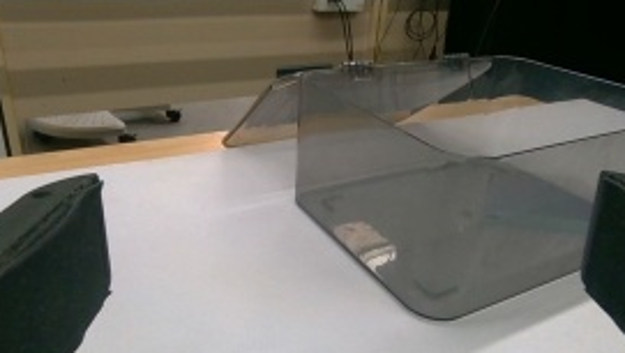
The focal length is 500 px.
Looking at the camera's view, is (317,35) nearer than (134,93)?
No

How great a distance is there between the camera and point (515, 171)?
24.5cm

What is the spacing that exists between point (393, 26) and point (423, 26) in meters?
0.13

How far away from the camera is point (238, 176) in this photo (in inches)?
16.43

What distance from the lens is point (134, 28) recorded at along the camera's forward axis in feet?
4.38

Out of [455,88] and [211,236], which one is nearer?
[211,236]

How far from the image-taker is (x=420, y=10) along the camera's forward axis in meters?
1.74

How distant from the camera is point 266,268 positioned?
30.7 cm

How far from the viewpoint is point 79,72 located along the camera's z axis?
1.32 metres

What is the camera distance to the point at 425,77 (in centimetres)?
41.9

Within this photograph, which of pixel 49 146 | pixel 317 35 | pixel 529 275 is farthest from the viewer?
pixel 49 146

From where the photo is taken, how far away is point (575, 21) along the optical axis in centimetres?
139.2

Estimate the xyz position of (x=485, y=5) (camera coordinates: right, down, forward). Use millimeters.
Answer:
(502, -498, 1460)

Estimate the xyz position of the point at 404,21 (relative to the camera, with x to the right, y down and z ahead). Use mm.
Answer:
(318, -536, 1730)

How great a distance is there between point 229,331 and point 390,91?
235 mm

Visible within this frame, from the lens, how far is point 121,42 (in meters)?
1.33

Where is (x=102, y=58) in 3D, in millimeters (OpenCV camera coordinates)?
(-572, -321, 1329)

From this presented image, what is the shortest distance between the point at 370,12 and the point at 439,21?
30.4cm

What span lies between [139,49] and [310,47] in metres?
0.54

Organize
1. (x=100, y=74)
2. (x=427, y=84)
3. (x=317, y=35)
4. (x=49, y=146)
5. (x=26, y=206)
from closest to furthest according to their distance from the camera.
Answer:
(x=26, y=206)
(x=427, y=84)
(x=100, y=74)
(x=317, y=35)
(x=49, y=146)

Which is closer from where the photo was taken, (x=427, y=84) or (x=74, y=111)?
(x=427, y=84)

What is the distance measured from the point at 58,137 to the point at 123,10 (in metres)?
0.77

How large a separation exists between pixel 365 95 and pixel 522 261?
0.17 m
